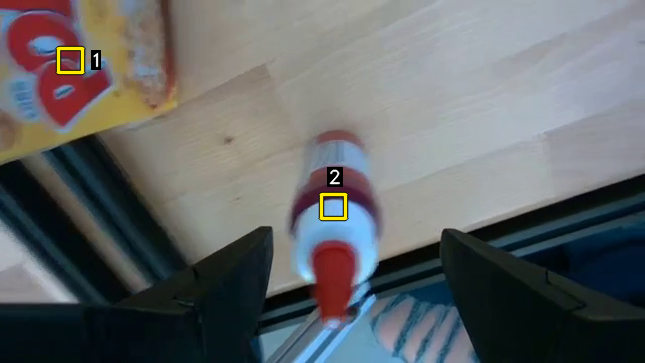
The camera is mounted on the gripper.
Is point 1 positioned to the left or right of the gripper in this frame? left
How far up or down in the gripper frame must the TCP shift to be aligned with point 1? 5.7 cm up
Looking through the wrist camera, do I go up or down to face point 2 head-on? up
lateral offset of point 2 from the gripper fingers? 0.8 cm left
